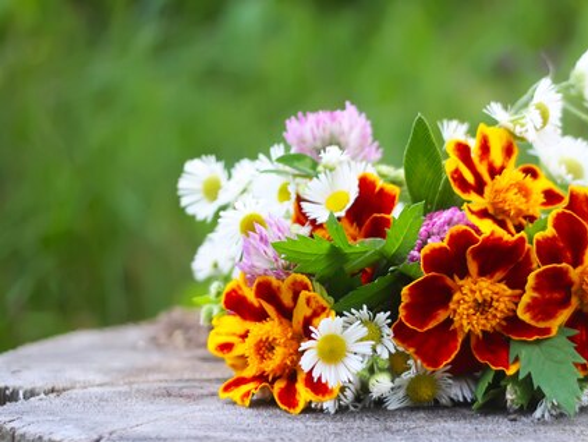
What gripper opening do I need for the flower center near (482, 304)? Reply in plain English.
Probably around 2.2 centimetres.

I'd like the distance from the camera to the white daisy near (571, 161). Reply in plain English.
I'd say 57.7 centimetres.

